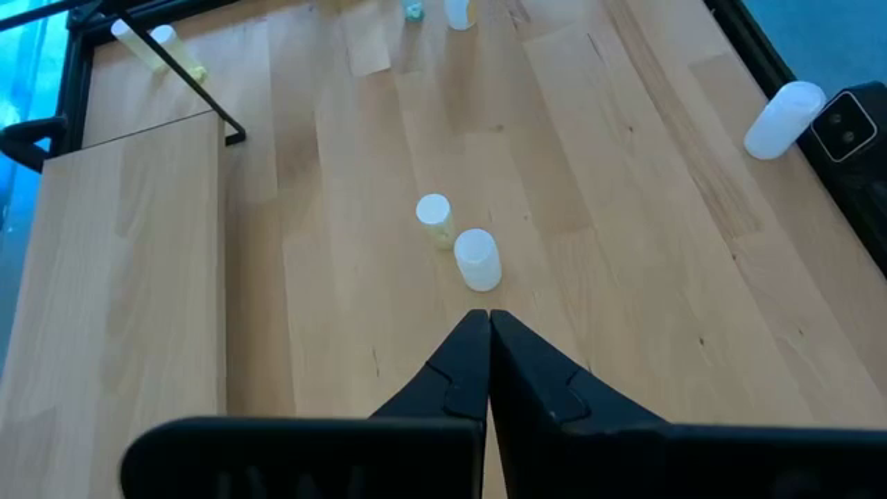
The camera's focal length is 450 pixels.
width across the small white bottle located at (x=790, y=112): 34 millimetres
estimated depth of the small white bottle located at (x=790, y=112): 339 millimetres
